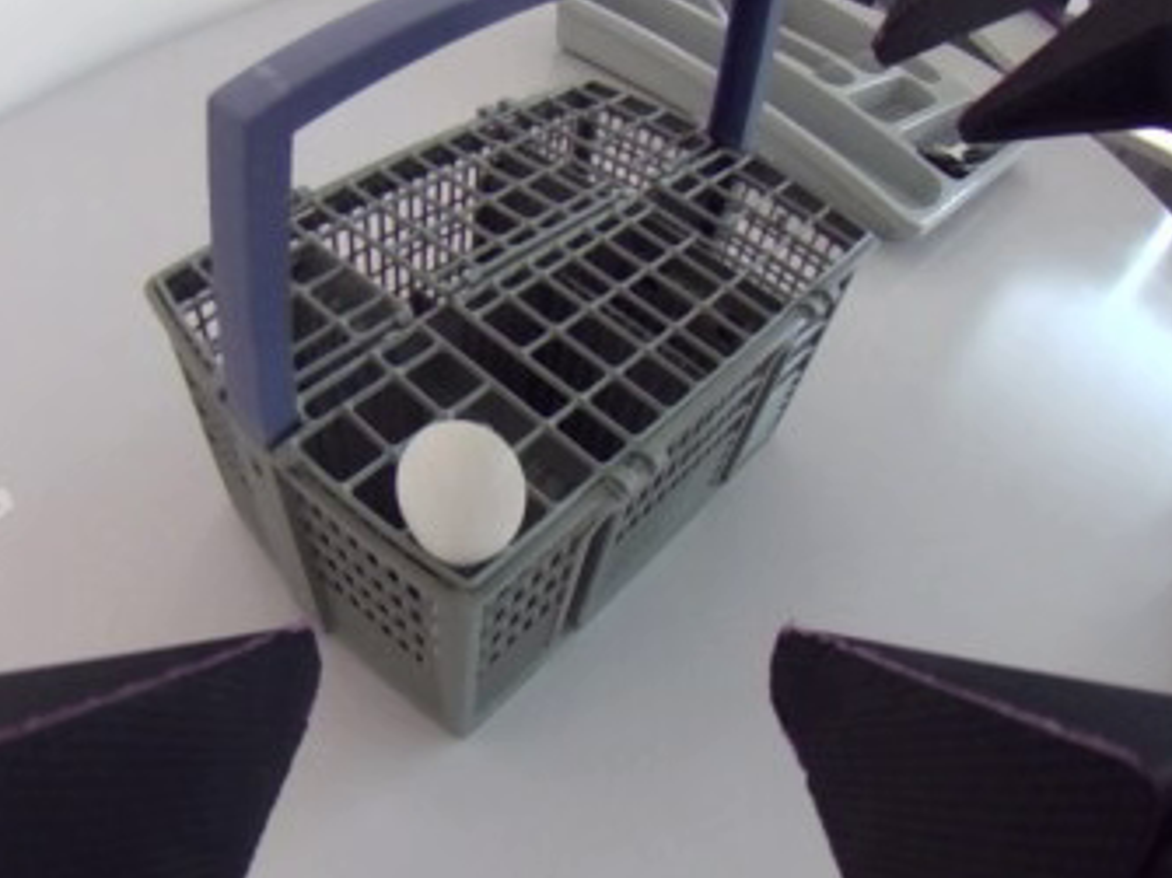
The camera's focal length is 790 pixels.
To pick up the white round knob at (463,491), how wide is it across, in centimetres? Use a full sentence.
The breadth of the white round knob at (463,491) is about 2.8 cm.
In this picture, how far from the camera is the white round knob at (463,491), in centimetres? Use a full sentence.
The white round knob at (463,491) lies at roughly 16.9 cm from the camera.
